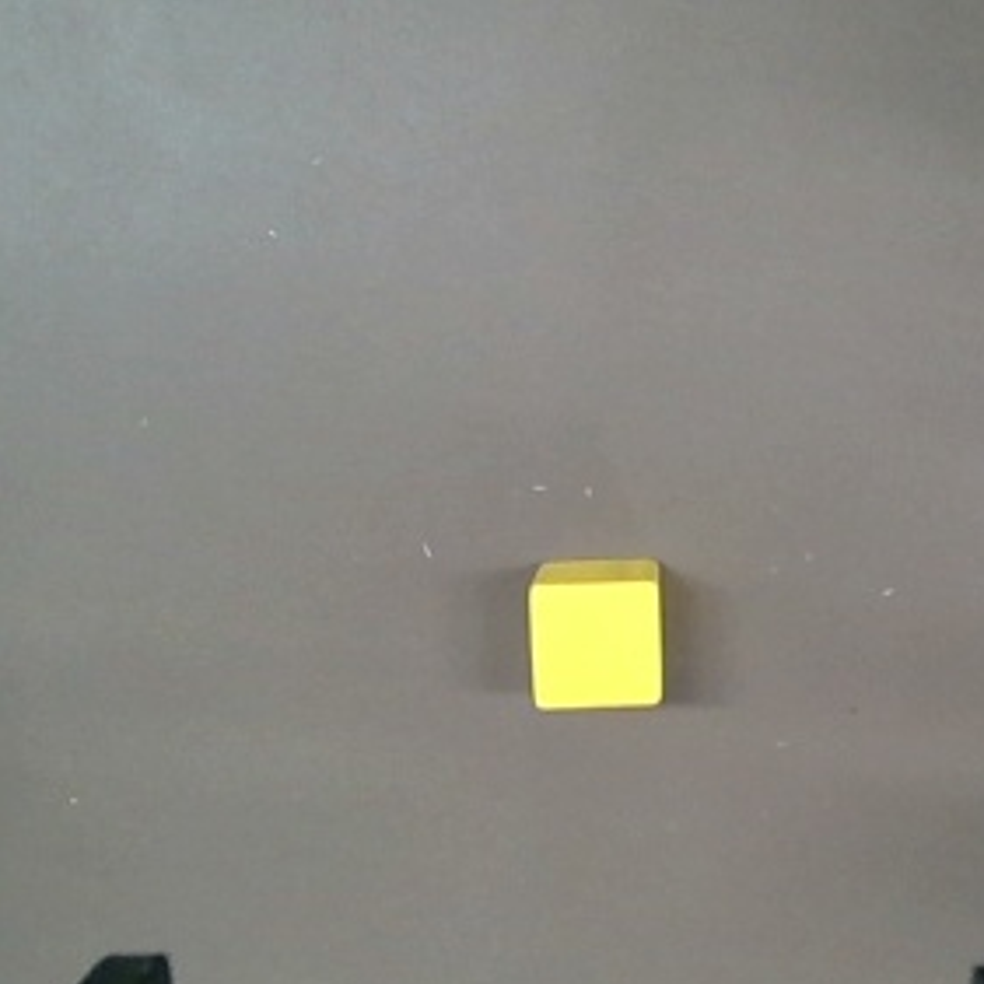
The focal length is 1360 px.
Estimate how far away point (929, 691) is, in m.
0.568
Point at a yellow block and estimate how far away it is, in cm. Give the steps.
Pixel: (600, 614)
Endpoints: (595, 562), (595, 705)
Size in pixels = 705 - 562 = 143 px
True size: about 5.6 cm
Depth = focal length * true size / size in pixels = 1360 * 5.6 / 143 = 53.3 cm
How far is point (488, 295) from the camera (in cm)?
55.0
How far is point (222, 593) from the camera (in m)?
0.569
